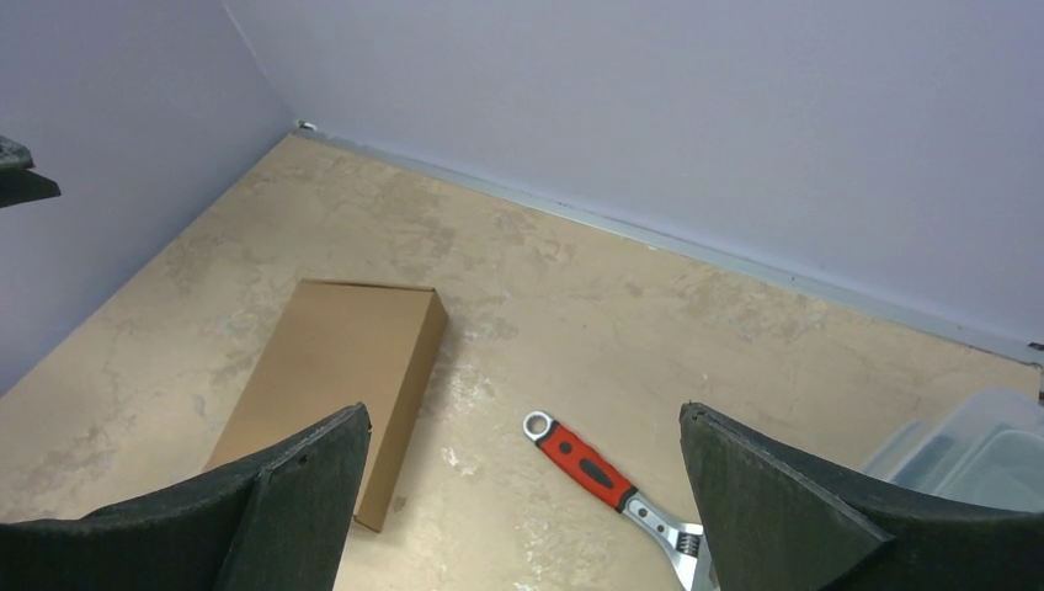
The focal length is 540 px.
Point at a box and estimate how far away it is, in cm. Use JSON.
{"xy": [357, 337], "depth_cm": 60.0}
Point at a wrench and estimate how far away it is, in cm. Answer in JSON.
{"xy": [676, 534], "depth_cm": 48.2}
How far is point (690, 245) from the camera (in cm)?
67.3
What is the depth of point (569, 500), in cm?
52.6
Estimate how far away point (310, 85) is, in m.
0.875
